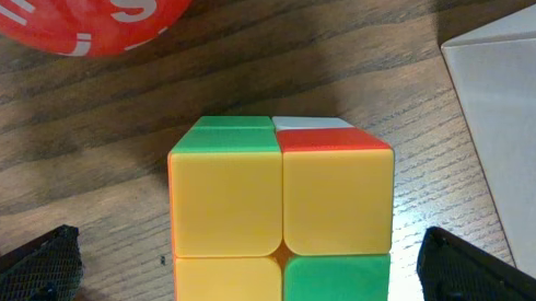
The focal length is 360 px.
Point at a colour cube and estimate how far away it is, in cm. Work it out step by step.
Position in the image: (281, 180)
Edge pixels: (172, 216), (391, 216)
Apparent size = 391 − 172 = 219 px
Real size ≈ 4.8 cm
Depth = focal length × real size / apparent size = 360 × 4.8 / 219 = 7.9 cm
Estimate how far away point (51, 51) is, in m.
0.083
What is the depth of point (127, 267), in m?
0.133
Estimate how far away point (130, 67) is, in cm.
12.2
